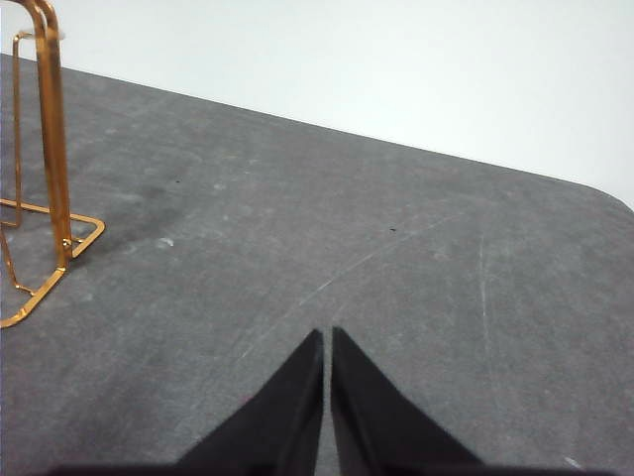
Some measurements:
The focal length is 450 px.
Tell me the distance from the viewpoint to pixel x=353, y=363.
3.9 inches
How far does the camera sit from pixel x=190, y=331?
11.4 inches
i need the depth for pixel x=504, y=46
24.1 inches
Please estimate how far pixel x=88, y=459 lies from pixel x=353, y=363.
7.0 inches
What is the distance between the camera and pixel x=121, y=241?
14.0 inches
Looking at this photo, what's the depth of pixel x=88, y=459?
8.2 inches
What's the z-distance of pixel x=374, y=395 from the camera?
3.4 inches
Checking: how far is pixel x=505, y=252 from my camera right now?
18.6 inches
